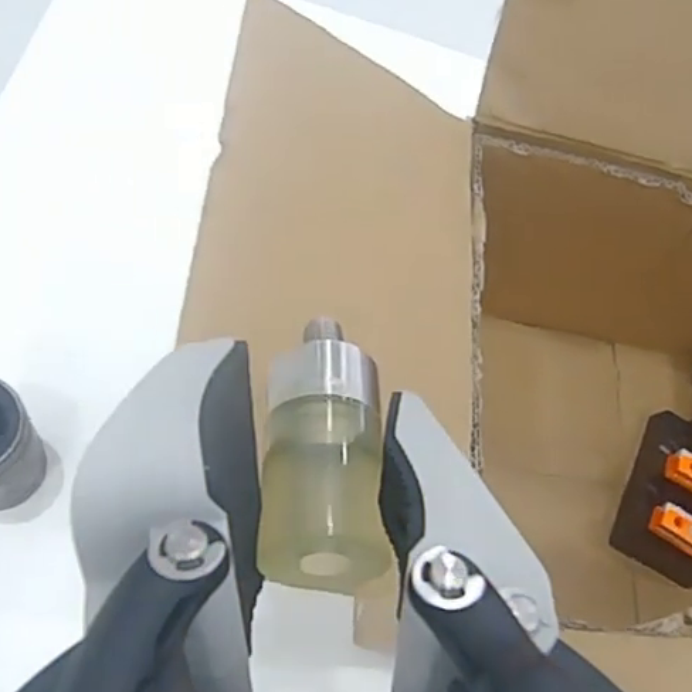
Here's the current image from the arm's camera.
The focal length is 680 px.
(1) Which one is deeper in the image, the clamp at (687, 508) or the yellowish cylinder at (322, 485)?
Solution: clamp
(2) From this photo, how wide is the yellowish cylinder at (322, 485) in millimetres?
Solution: 22
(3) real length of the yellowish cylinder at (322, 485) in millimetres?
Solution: 52
